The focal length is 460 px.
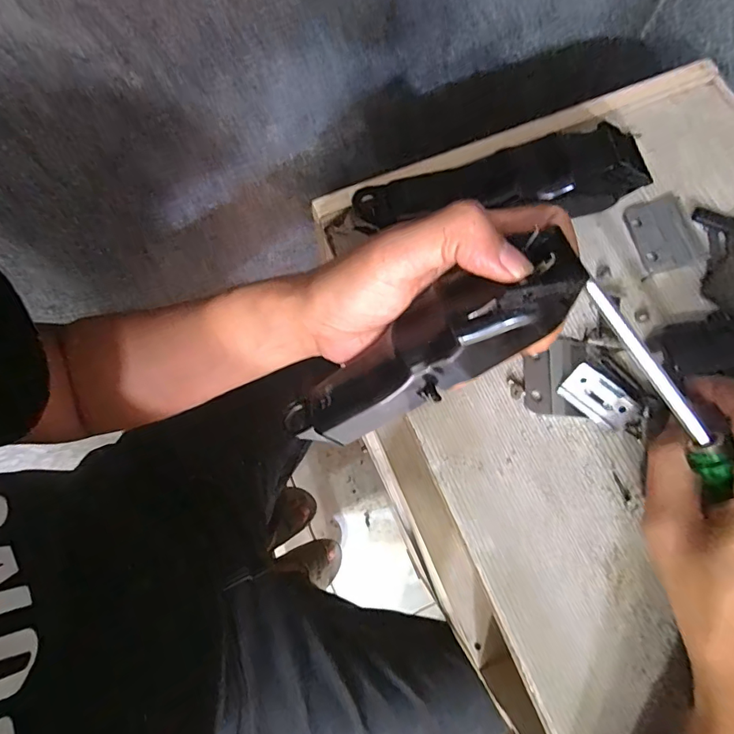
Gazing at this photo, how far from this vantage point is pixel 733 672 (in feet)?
0.576

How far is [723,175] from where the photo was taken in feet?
0.988

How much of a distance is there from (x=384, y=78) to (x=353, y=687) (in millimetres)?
642

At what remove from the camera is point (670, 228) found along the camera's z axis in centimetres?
29.3

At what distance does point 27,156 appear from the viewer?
12.92 inches

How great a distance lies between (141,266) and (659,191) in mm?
464

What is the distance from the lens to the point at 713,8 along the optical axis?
13.53 inches

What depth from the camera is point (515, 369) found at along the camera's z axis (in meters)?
0.273

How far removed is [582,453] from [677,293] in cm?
12.0

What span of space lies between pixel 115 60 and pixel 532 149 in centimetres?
27.0

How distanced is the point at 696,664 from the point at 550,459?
4.11 inches

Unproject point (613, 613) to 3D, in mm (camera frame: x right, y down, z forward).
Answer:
(128, 128, 237)

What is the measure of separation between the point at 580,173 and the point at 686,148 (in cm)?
10.5

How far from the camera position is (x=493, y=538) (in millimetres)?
247

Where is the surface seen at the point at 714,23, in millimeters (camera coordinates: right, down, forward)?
(264, -261, 347)

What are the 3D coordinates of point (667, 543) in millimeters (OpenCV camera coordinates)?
(134, 79, 204)

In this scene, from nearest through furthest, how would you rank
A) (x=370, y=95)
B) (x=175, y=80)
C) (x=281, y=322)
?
(x=281, y=322) < (x=175, y=80) < (x=370, y=95)

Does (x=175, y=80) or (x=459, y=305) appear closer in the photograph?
(x=459, y=305)

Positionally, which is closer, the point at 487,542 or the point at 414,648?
the point at 487,542

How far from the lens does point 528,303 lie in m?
0.186

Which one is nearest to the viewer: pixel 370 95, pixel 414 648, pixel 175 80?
pixel 175 80

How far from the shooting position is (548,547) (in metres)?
0.246

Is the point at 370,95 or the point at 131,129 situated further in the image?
the point at 370,95
